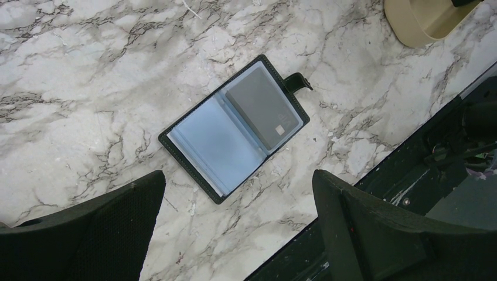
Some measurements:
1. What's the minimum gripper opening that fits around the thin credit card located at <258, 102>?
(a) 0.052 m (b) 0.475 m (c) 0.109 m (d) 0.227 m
a
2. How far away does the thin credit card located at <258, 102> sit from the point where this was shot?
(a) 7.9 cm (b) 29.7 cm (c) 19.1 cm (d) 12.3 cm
b
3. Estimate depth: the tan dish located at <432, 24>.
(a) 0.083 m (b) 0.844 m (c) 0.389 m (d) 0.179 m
c
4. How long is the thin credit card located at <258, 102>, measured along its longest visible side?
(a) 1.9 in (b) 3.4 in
b
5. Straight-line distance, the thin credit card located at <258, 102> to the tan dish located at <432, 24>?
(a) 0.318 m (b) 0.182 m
a
